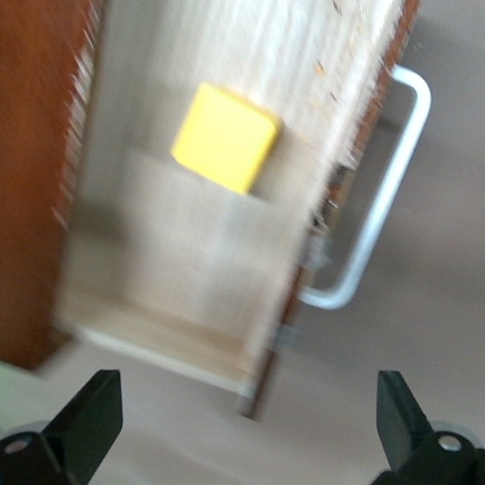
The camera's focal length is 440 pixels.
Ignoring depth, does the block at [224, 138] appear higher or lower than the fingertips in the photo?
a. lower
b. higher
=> b.
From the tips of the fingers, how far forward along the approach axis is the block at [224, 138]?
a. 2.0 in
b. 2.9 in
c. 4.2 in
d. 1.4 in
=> c.
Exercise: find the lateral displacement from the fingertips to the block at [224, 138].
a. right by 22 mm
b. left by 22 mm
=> b.
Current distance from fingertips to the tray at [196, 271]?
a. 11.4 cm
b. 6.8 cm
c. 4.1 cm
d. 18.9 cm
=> d.
